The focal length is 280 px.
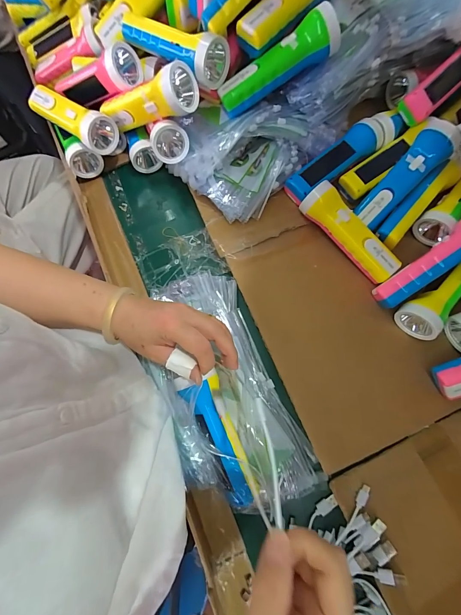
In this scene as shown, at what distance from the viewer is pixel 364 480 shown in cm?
34.0

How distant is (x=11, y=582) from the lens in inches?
6.01

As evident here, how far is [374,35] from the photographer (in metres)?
0.37

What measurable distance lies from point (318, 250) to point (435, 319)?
177mm

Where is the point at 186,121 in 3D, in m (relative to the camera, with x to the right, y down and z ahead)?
(-0.070, -0.292, 0.440)

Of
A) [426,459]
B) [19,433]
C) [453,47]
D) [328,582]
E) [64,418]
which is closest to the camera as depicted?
[328,582]

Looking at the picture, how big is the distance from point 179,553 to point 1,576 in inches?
9.56

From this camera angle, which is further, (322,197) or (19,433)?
(322,197)

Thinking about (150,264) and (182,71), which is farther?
(150,264)

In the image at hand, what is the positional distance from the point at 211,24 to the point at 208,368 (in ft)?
1.41

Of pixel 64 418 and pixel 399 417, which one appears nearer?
pixel 64 418

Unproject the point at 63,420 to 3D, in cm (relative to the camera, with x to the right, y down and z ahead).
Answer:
(-13.4, 9.1, 22.4)

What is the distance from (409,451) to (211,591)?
0.914 feet

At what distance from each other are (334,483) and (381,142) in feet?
1.61

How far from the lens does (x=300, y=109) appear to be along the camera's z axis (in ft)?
1.34

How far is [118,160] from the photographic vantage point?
49.9 cm

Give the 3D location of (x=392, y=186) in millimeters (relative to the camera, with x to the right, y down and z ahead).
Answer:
(230, -172, 397)

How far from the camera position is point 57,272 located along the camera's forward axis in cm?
32.7

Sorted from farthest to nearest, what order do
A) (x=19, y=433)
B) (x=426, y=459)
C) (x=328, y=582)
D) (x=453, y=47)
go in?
(x=453, y=47) → (x=426, y=459) → (x=19, y=433) → (x=328, y=582)

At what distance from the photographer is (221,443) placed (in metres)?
0.32

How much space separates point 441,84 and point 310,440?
0.58m

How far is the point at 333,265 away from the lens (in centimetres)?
41.9

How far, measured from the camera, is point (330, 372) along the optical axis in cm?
38.9
